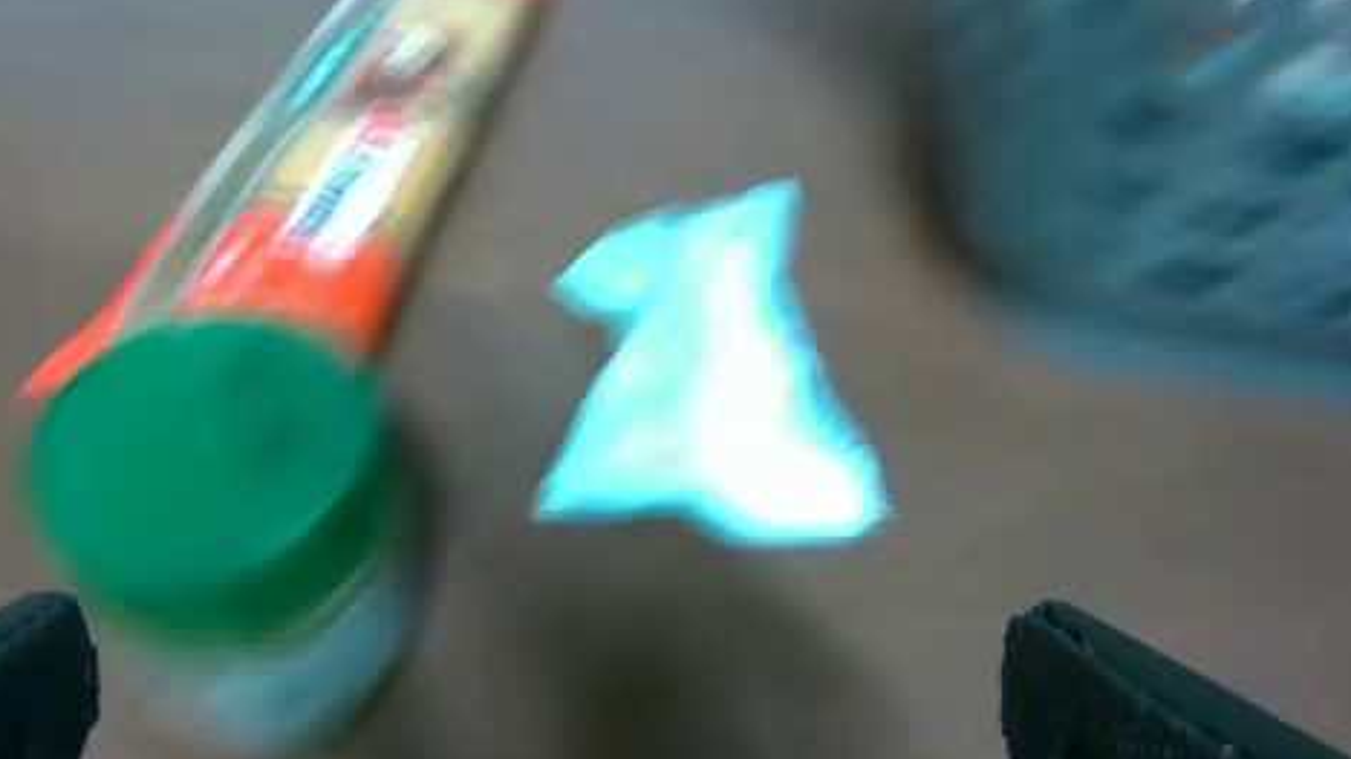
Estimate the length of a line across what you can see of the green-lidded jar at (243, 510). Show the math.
Physical span ≈ 9.5 cm
Edges: (131, 342), (368, 697)
Span in the image = √((368 - 131)² + (697 - 342)²) = 427 px
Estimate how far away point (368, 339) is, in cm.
29.0
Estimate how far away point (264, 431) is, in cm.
18.0
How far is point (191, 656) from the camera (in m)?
0.175
